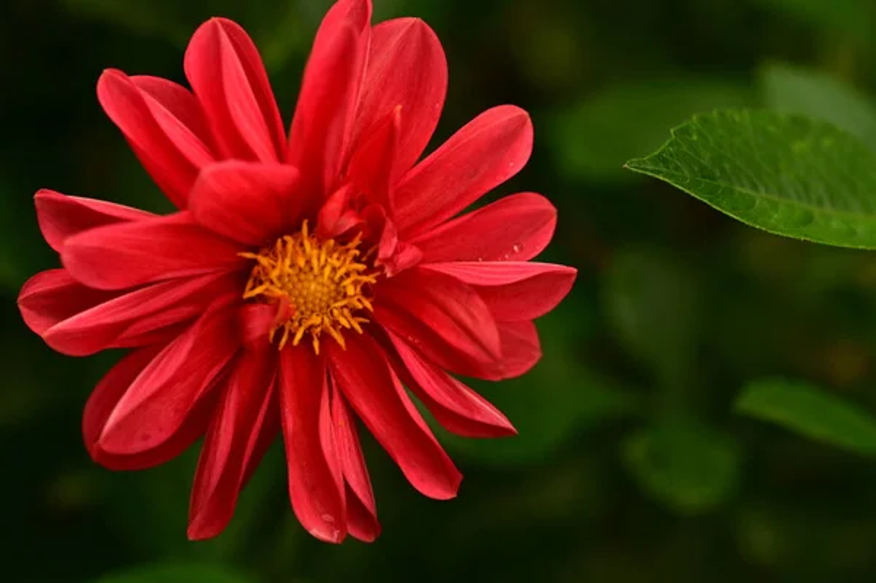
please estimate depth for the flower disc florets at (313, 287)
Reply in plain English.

Along the camera's viewing axis, the flower disc florets at (313, 287) is 10.1 inches out.

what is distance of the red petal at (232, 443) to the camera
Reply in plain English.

In camera coordinates, the red petal at (232, 443) has a depth of 10.1 inches.

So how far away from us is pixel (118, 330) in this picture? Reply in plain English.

Along the camera's viewing axis, pixel (118, 330) is 9.8 inches out.

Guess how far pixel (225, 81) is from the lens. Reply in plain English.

The depth of pixel (225, 81) is 9.5 inches.

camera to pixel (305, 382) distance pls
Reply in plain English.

Pixel (305, 382) appears at a camera distance of 10.2 inches.

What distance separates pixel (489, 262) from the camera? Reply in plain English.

From the lens, pixel (489, 262) is about 10.2 inches away.

